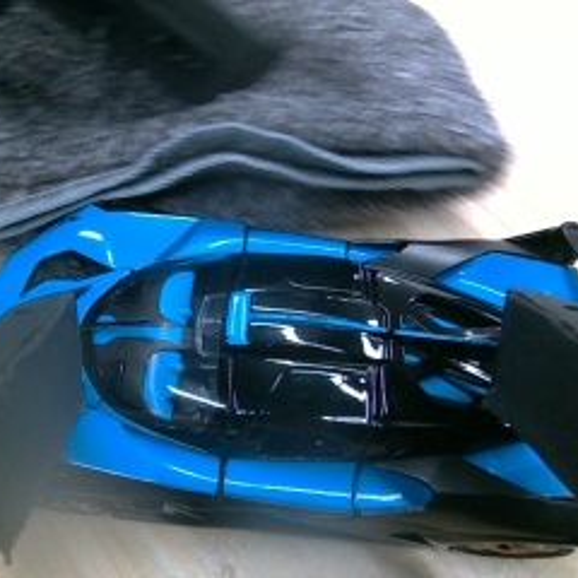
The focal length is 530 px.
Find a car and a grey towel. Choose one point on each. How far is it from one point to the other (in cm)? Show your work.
Car: at (287, 350), depth ≈ 9.7 cm
Grey towel: at (362, 126), depth ≈ 13.1 cm
Difference in the image plane ≈ 5.7 cm
Depth difference = 13.1 − 9.7 = 3.4 cm
Distance = √(difference in the image plane² + depth difference²) = √(5.7² + 3.4²) = 6.6 cm
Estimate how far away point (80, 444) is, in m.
0.092
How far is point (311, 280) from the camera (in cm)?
11.1
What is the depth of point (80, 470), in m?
0.092
